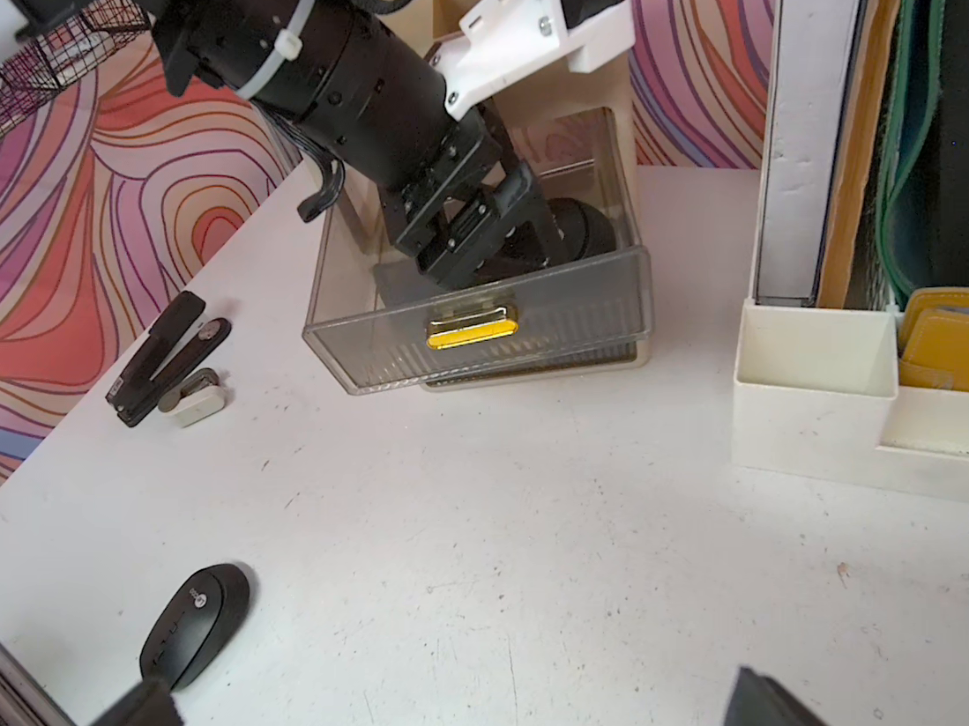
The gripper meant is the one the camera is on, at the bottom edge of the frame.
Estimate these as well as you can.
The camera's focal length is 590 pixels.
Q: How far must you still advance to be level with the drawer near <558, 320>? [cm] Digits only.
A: 25.7
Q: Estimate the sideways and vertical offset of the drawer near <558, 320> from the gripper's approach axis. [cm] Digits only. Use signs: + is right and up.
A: (5.4, -4.0)
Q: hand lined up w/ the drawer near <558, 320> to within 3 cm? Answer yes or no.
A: no
